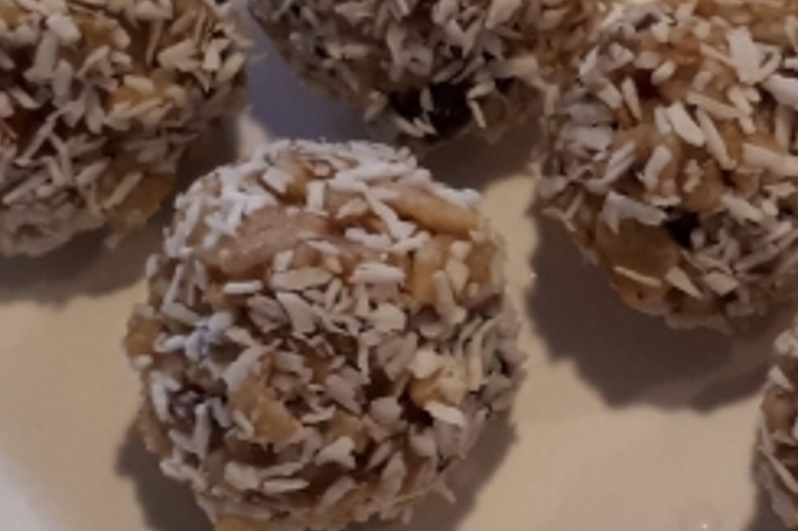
* **direct distance the round dessert ball located at (x=320, y=340)–the spot at (x=636, y=464):** 3.8 centimeters
* **the round dessert ball located at (x=320, y=340) z-depth:** 23.7 centimeters
* **the spot at (x=37, y=526) depth (from camera):** 25.4 centimeters
* **the spot at (x=636, y=464) depth:** 25.6 centimeters
